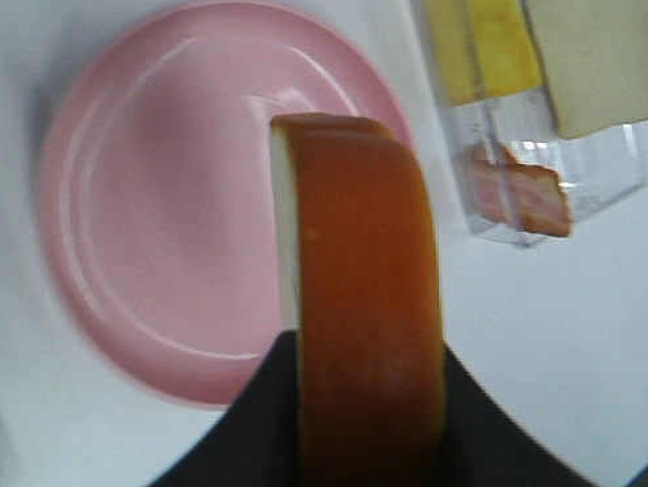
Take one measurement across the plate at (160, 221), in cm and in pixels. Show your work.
Actual size ≈ 19.6 cm
Edge pixels: (87, 337), (310, 18)
Size in pixels = √((310 − 87)² + (337 − 18)²) = 389 px
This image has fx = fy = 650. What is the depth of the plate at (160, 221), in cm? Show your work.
Depth = focal length × actual size / size in pixels = 650 × 19.6 / 389 = 32.8 cm
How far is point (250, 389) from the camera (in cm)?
9.4
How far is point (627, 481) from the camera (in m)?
0.541
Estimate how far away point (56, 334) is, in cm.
31.5
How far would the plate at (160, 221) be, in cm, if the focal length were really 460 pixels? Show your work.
Depth = focal length × actual size / size in pixels = 460 × 19.6 / 389 = 23.2 cm
